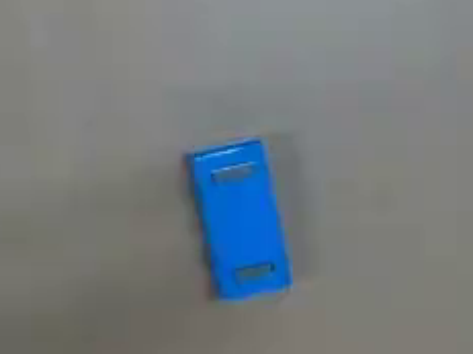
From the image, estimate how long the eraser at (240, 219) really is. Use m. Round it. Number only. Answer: 0.11
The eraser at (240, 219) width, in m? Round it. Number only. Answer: 0.06
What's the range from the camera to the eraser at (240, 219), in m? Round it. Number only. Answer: 0.56
